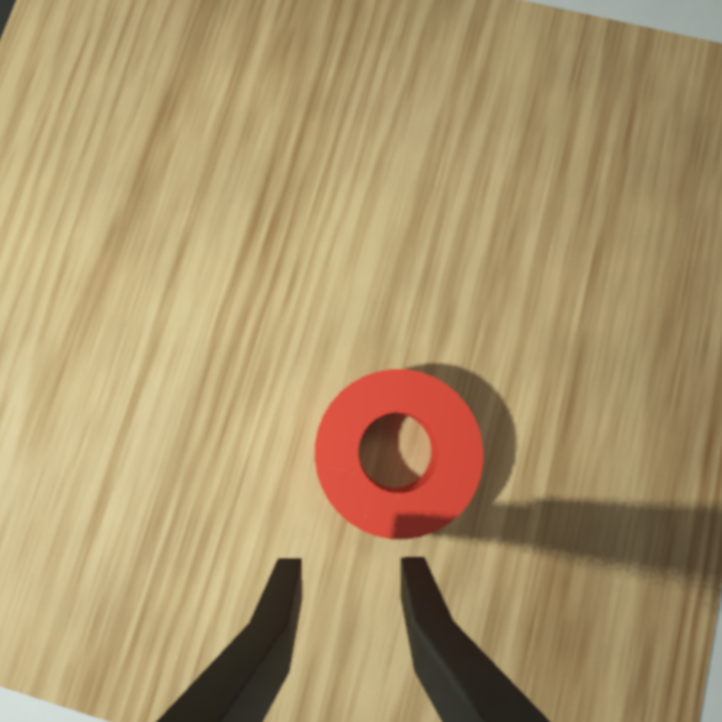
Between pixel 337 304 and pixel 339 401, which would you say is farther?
pixel 337 304

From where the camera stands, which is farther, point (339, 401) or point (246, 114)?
point (246, 114)

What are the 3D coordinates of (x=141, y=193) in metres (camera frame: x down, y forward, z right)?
(-0.080, 0.216, -0.106)

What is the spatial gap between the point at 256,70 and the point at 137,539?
0.229m

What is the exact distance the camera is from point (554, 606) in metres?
0.189

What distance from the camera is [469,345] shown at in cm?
20.5

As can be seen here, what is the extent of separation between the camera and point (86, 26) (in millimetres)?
229

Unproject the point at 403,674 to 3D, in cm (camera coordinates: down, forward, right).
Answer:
(13.0, 18.5, 1.7)

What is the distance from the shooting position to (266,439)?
199 millimetres

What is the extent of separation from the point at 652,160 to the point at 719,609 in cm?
20.1

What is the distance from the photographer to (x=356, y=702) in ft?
0.600

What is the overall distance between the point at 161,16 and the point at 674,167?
26.2 centimetres

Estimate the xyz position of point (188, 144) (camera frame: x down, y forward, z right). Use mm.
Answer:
(-105, 220, -84)

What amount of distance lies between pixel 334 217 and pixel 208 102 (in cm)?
8.7

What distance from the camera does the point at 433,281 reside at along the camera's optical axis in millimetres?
210

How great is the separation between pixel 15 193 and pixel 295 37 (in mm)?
157

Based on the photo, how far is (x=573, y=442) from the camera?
19.9cm

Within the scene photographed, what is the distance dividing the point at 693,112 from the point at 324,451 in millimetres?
236

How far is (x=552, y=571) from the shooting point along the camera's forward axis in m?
0.191

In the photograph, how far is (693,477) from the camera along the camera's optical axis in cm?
19.7
